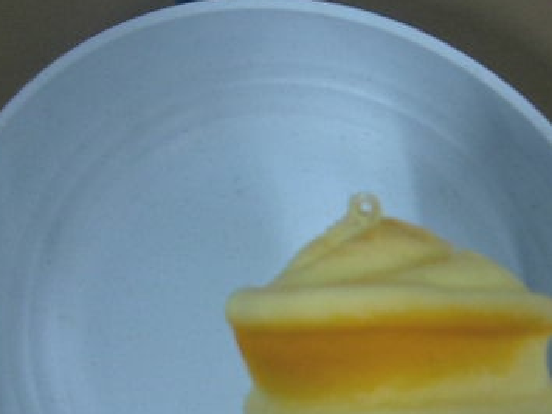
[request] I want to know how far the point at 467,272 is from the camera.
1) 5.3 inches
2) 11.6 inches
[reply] 1
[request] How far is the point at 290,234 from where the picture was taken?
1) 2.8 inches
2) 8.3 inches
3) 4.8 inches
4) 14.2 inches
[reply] 2
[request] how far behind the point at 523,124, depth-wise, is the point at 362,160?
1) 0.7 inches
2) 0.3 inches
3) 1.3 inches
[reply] 3
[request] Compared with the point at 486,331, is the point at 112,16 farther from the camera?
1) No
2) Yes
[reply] 2
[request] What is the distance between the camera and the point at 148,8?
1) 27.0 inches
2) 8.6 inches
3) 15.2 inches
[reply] 2
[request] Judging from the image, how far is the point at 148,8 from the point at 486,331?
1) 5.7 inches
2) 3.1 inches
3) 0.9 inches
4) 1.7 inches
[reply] 1
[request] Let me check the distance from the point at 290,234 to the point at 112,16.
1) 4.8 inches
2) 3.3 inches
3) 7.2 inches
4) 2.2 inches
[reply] 2
